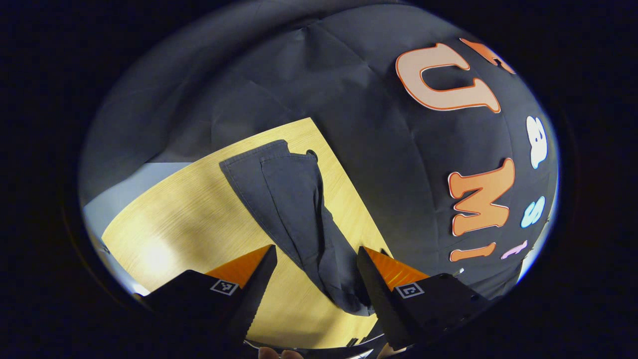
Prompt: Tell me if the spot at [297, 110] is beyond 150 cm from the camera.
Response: No

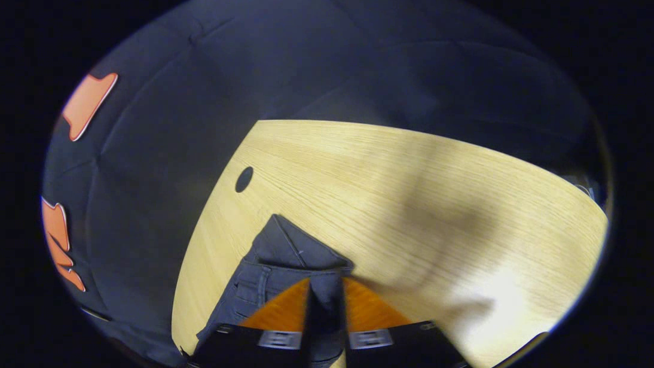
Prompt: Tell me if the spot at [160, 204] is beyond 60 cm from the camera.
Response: No

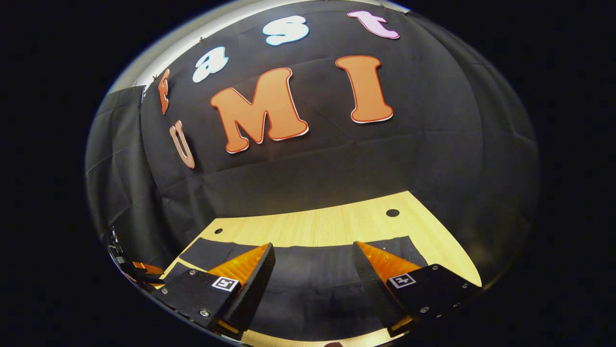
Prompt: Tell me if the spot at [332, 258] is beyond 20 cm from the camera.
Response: Yes

